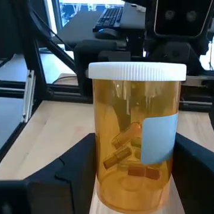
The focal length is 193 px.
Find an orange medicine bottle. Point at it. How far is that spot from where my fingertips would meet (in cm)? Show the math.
Where the fingertips would meet: at (134, 139), depth: about 10.9 cm
Orange medicine bottle: at (137, 134), depth: about 8.2 cm
Forward = object depth - fingertip depth = 8.2 - 10.9 = -2.7 cm
Right of the fingertips: about -0.1 cm
Down from the fingertips: about -0.7 cm
Distance = sqrt(forward^2 + right^2 + down^2) = sqrt((-2.7)^2 + (-0.1)^2 + (-0.7)^2) = 2.8 cm
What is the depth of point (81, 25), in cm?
106.5
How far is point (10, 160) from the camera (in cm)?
44.0
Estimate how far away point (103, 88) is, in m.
0.083
